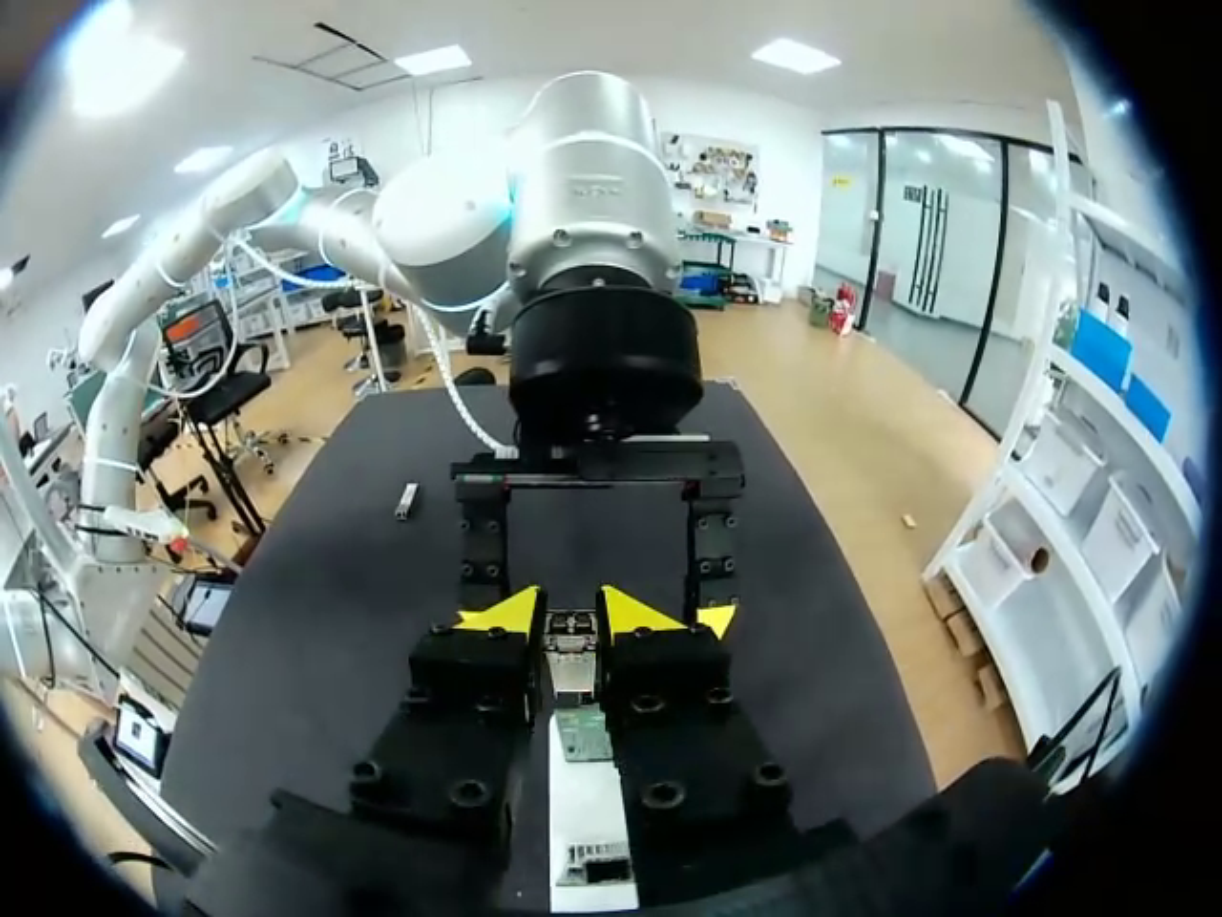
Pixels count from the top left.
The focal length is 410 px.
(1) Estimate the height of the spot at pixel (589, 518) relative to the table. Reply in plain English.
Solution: It's 0.0cm up.
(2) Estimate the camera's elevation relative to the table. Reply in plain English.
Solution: The camera is at 30.8cm.
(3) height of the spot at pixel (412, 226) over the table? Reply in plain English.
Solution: Its height is 29.8cm.
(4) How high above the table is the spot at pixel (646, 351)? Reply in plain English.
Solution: It's 26.2cm up.
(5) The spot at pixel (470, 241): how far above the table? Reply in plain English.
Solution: Its height is 28.2cm.
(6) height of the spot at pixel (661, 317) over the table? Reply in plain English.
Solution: It's 26.9cm up.
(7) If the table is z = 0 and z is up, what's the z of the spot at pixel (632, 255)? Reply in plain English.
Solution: Its height is 27.8cm.
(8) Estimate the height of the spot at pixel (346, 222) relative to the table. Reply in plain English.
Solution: Its height is 31.5cm.
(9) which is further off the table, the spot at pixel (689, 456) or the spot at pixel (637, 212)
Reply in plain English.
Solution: The spot at pixel (637, 212) is higher.
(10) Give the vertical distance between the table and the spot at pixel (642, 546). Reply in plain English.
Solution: It's 0.0cm up.
